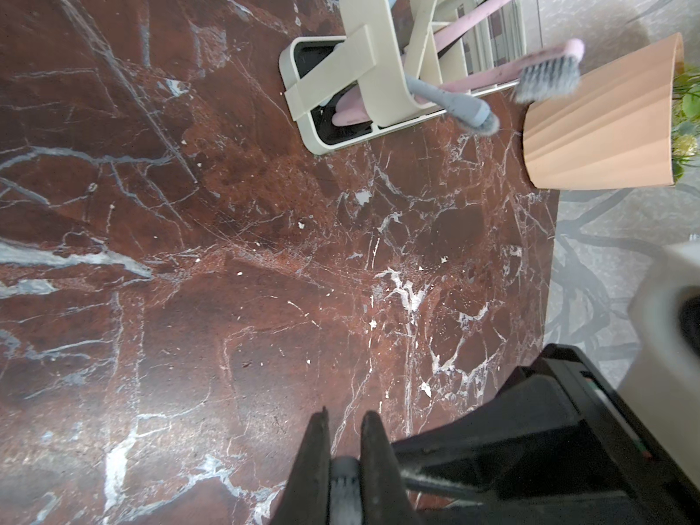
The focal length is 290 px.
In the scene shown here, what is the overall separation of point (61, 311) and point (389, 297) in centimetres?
26.5

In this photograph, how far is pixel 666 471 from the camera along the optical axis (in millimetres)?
97

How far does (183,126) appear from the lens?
7.72 inches

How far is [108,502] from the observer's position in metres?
0.178

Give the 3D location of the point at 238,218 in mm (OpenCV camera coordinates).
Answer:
(-85, -31, 221)

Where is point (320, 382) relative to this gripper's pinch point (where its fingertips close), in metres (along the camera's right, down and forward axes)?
(-0.027, 0.055, 0.179)

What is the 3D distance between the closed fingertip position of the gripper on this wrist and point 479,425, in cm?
5.4

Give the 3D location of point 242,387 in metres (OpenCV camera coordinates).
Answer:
(-0.084, 0.091, 0.228)

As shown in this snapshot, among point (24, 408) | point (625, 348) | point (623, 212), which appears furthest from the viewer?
point (623, 212)

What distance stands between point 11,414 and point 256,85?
0.788ft

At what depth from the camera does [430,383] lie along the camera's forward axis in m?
0.384

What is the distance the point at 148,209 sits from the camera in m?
0.185

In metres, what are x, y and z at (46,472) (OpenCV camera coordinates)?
(-0.168, 0.109, 0.160)

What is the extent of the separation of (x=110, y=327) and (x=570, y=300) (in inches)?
32.74

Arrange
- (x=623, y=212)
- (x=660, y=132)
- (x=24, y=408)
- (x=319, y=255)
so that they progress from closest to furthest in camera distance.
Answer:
(x=24, y=408) < (x=319, y=255) < (x=660, y=132) < (x=623, y=212)

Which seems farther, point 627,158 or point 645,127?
point 627,158

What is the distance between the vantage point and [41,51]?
153 millimetres

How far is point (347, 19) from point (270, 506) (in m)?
0.339

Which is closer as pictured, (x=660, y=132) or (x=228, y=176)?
(x=228, y=176)

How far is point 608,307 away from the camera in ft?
2.087

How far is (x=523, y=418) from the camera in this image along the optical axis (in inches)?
4.42

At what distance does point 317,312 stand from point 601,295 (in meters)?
0.691

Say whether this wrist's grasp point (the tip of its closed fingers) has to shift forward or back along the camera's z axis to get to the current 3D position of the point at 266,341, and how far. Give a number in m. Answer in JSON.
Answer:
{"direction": "forward", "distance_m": 0.144}

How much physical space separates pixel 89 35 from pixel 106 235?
106mm

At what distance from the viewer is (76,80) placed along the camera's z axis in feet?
0.531

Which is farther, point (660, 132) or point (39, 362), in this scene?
point (660, 132)

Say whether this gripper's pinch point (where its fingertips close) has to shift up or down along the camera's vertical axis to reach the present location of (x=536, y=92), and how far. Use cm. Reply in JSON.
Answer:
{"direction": "up", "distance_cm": 11.3}
